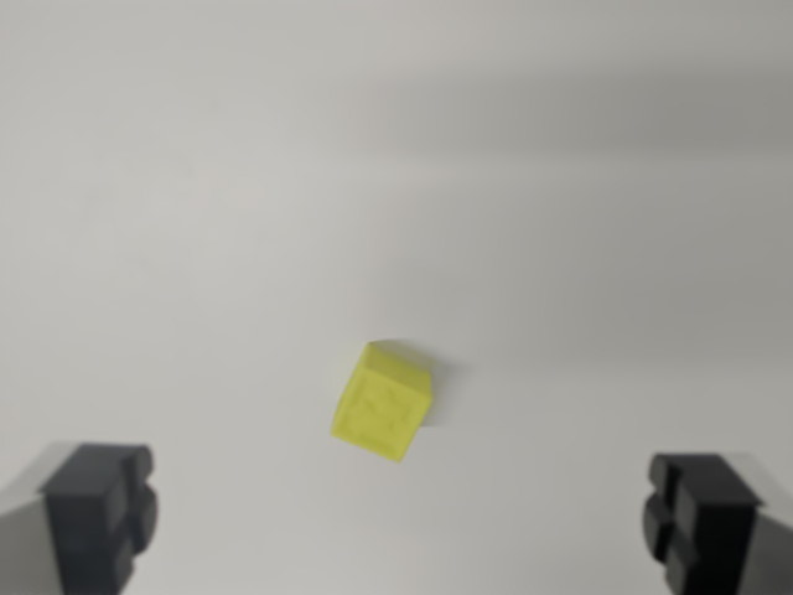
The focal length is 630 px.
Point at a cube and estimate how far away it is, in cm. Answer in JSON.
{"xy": [383, 403], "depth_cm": 42.7}
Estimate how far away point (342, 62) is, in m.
0.421
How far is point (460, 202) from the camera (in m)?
0.443
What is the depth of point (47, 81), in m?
0.427
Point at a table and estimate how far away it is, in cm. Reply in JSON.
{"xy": [248, 185], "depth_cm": 44.1}
